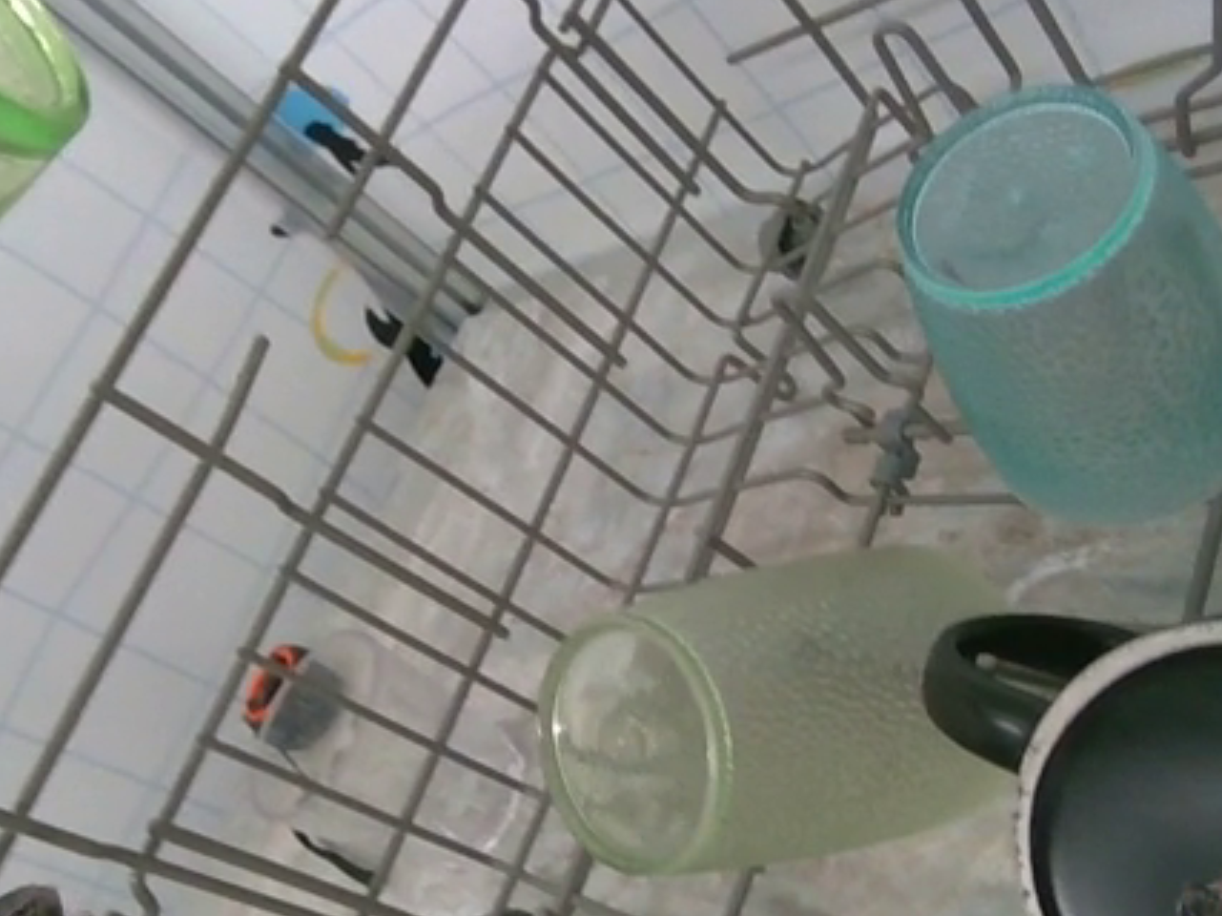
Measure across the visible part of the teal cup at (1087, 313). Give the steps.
Physical size ~ 11.1 cm
Endpoints: (974, 109), (1193, 502)
Size in the image = sqrt((1193 - 974)**2 + (502 - 109)**2) = 450 px
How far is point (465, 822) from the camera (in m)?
0.50
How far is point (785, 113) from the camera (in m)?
0.56
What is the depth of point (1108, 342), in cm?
23.3
